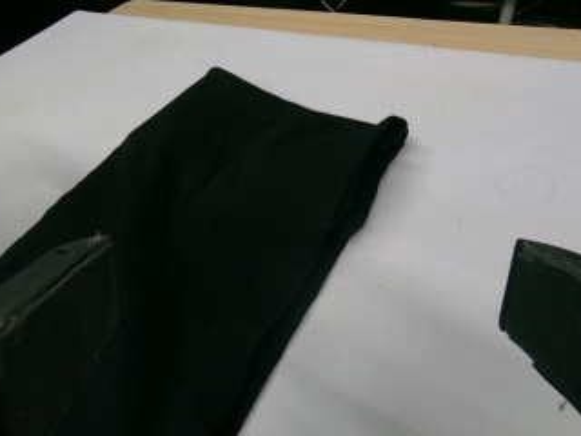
Of the cloth at (229, 237) and the surface at (494, 413), the one sitting further away is the cloth at (229, 237).
In the depth comparison of the surface at (367, 175) and the surface at (316, 411), the closer one is the surface at (316, 411).
As far as I can tell, the surface at (556, 100) is twenty-eight centimetres from the camera.
Measured from the camera, the surface at (220, 197) is twenty-six centimetres away.
